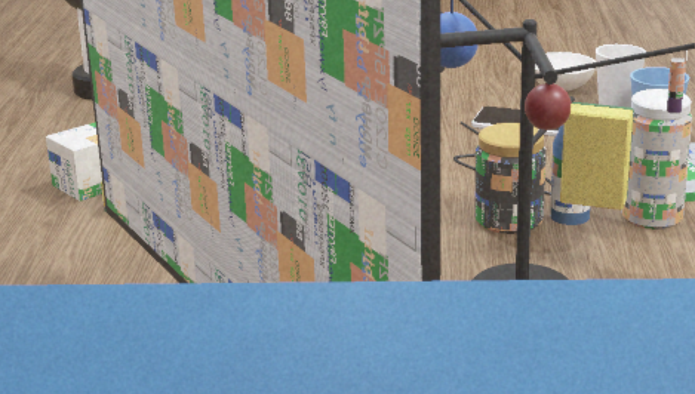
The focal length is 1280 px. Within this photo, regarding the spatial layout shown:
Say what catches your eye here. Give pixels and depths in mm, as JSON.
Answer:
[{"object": "ball", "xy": [547, 107], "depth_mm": 1060}, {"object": "battery", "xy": [676, 85], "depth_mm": 1167}, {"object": "jar", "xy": [658, 162], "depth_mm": 1415}, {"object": "cup", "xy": [617, 74], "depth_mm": 1747}]

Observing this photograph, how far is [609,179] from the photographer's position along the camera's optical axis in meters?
1.319

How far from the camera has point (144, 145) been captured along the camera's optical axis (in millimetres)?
1207

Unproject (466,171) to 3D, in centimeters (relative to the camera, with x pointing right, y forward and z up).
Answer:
(15.1, 162.7, 3.3)

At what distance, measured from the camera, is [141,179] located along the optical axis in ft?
4.061

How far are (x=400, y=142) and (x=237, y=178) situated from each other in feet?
0.885

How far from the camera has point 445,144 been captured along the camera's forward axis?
1713 mm

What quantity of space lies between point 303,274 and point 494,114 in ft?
2.878

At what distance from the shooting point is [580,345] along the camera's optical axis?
0.342 metres

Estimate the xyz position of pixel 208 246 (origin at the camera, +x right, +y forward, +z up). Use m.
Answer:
(-0.120, 1.123, -0.043)

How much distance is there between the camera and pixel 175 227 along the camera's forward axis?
1185 millimetres

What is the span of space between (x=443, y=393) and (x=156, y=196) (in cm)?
91.2

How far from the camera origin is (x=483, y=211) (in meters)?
1.456

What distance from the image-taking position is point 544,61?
1088 mm

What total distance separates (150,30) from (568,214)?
0.571m
